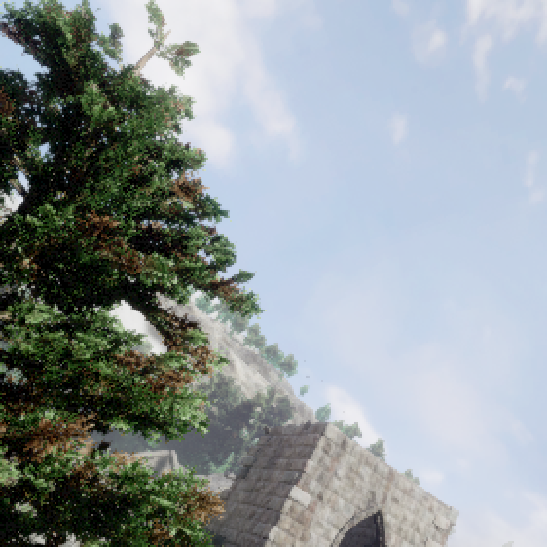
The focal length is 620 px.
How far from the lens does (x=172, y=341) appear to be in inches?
270

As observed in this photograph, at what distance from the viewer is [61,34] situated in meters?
6.51

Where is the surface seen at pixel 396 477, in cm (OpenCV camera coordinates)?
(399, 666, 1902)

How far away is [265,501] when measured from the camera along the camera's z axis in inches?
727

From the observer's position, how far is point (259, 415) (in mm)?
54899

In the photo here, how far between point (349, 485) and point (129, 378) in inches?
532

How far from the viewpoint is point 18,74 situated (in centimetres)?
738

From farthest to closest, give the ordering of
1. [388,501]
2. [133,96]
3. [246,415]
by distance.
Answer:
[246,415]
[388,501]
[133,96]

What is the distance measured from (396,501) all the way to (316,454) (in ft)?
10.8

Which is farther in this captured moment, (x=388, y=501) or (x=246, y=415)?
(x=246, y=415)

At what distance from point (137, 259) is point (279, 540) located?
14.0 meters

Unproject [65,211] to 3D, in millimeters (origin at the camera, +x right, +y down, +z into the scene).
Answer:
(-1599, -440, 5568)

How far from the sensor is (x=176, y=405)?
4.73 metres

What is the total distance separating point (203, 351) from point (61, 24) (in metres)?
3.32

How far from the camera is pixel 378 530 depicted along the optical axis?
60.6 ft

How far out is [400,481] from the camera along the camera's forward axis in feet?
62.5

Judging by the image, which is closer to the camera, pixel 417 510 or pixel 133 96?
pixel 133 96

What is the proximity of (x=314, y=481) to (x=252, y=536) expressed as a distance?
234cm

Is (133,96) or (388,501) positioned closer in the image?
(133,96)

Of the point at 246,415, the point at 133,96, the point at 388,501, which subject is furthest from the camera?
the point at 246,415

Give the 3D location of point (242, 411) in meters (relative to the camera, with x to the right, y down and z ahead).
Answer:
(-2.29, 12.50, 55.03)

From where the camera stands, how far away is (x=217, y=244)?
757 cm

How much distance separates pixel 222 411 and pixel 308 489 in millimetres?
38118
